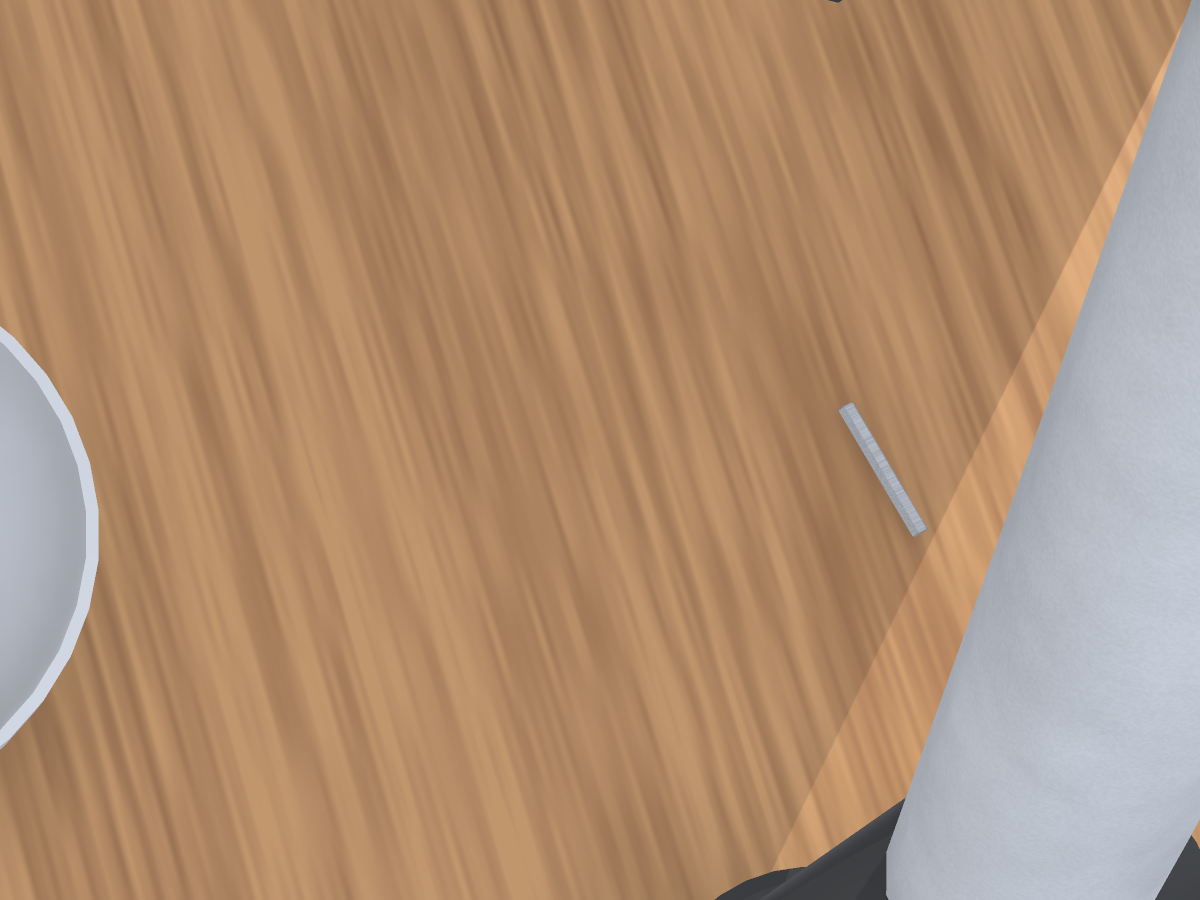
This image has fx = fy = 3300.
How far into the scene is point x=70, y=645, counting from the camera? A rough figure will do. about 774 mm
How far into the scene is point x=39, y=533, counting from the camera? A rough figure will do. about 814 mm
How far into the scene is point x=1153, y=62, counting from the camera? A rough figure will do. about 950 mm
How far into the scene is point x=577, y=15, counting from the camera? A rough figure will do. about 920 mm
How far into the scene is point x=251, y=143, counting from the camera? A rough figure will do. about 889 mm
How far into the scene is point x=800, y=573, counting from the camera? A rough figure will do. about 878 mm
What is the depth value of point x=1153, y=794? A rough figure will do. about 551 mm
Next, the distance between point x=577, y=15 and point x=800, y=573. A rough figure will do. about 170 mm
